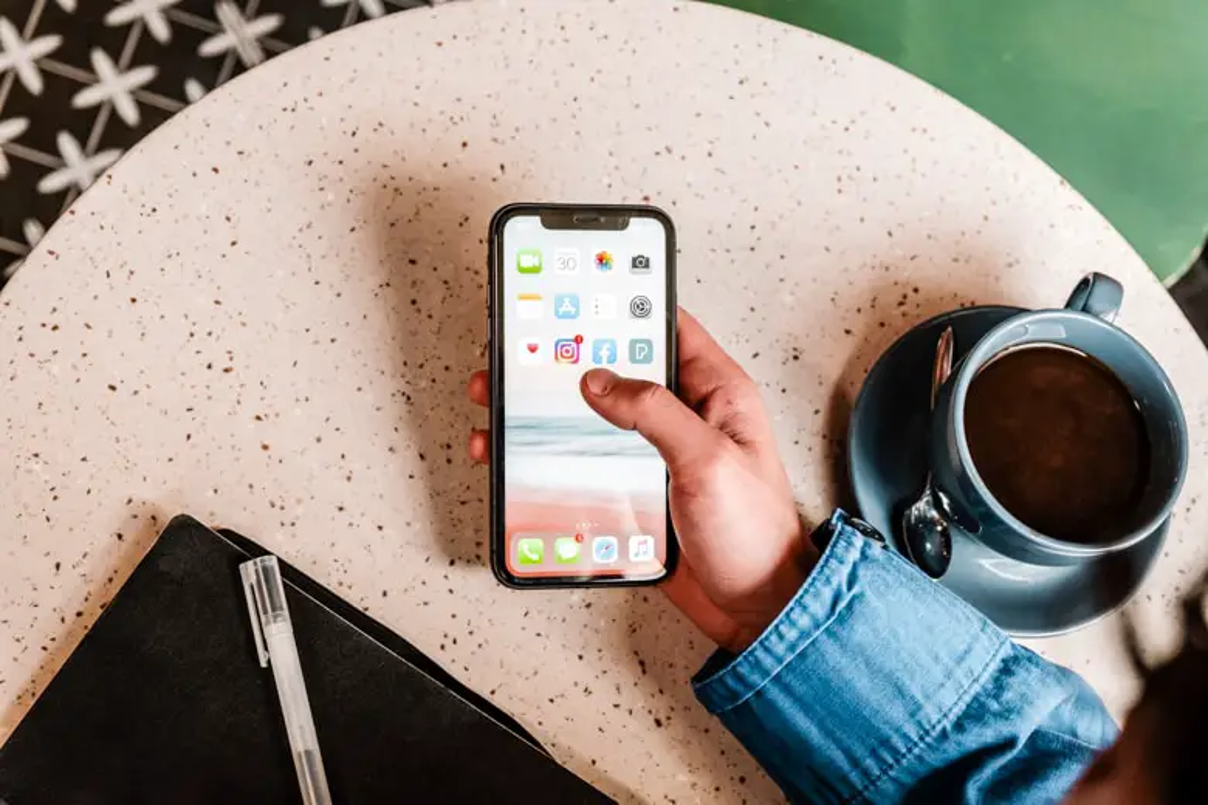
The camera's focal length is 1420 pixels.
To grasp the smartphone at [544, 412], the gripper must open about 3.0 inches.
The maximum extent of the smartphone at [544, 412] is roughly 6.1 inches.
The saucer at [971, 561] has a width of 5.3 inches.
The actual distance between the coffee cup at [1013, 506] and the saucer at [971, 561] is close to 1.1 inches.
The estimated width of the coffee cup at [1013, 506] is 3.9 inches.
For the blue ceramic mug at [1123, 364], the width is 3.8 inches.
